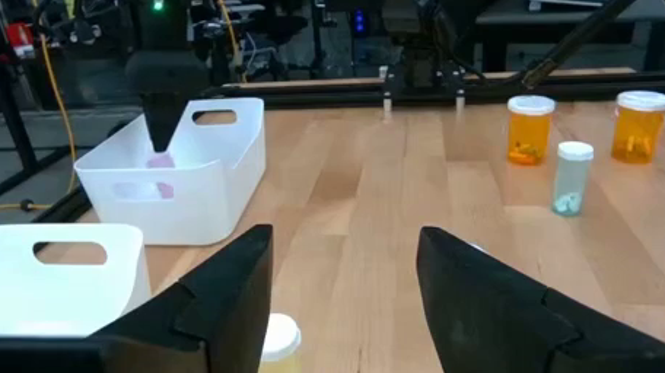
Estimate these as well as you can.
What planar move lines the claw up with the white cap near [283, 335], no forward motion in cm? left: 2.2 cm; down: 11.0 cm
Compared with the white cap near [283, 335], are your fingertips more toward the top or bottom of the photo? top
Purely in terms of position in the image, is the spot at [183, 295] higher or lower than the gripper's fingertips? lower
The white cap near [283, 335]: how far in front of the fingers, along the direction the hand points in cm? 10.3 cm
